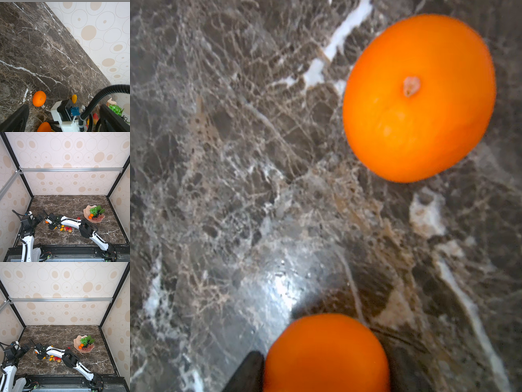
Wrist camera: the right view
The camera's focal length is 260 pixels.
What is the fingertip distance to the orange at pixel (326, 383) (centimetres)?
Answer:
2cm.
